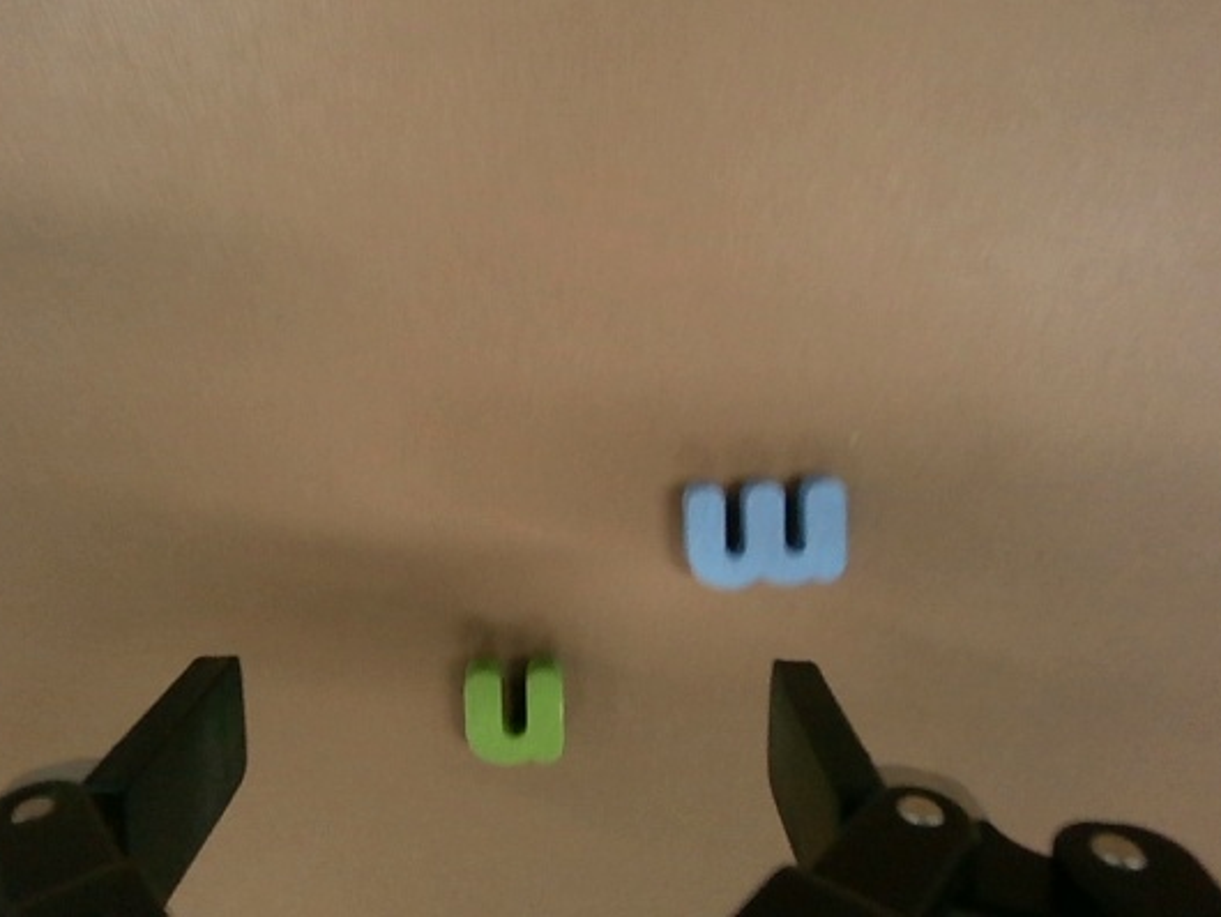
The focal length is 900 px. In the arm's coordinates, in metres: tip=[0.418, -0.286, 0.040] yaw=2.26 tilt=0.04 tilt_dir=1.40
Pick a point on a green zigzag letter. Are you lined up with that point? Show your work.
Green zigzag letter: at (501, 745)
Going straight down, the gripper lands at: (514, 610)
Offset right in the image ≈ -0.004 m
Offset up in the image ≈ -0.029 m
Image right, in the arm's axes = (cos(yaw), sin(yaw)) = (cos(2.26), sin(2.26)) = (-0.636, 0.772)
Image up, in the arm's axes = (-sin(yaw), cos(yaw)) = (-0.772, -0.636)
Move = offset right · image right + offset up · image up = -0.004 · (-0.636, 0.772) + (-0.029) · (-0.772, -0.636) = (0.025, 0.015) m
New position = tip + move = (0.418, -0.286) + (0.025, 0.015) = (0.443, -0.271) m
Length of the move = √(0.025² + 0.015²) = 0.029 m
Lined up (within 0.02 m)? 0.029 ≥ 0.02, so no
